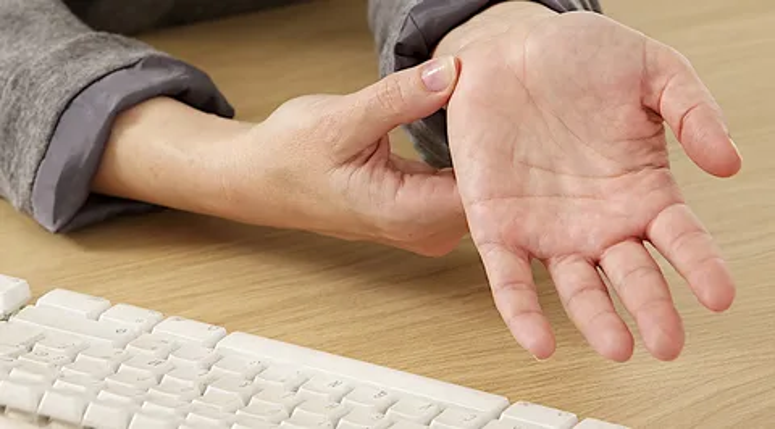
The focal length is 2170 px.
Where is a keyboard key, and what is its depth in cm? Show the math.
Pixel: (362, 371)
Edges: (223, 339), (504, 407)
Span in pixels = √((504 - 223)² + (407 - 339)²) = 289 px
True span ≈ 10.8 cm
Distance from the camera = focal length · true span / span in pixels = 2170 · 10.8 / 289 = 81.1 cm
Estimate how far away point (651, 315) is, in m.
0.762
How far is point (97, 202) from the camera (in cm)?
102.4
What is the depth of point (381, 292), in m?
0.926
